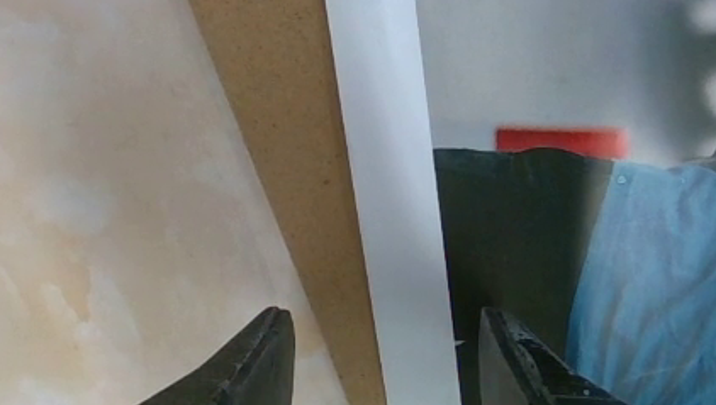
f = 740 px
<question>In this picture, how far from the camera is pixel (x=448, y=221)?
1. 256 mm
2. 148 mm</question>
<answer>2</answer>
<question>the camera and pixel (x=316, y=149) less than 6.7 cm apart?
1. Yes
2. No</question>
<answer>2</answer>
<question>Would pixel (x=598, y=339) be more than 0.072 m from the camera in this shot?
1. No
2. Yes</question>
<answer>2</answer>
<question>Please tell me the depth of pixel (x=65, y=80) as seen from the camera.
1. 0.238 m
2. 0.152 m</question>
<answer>2</answer>
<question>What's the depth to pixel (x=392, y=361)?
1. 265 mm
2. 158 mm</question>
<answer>2</answer>
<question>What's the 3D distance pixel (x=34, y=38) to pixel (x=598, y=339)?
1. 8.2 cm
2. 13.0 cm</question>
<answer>2</answer>
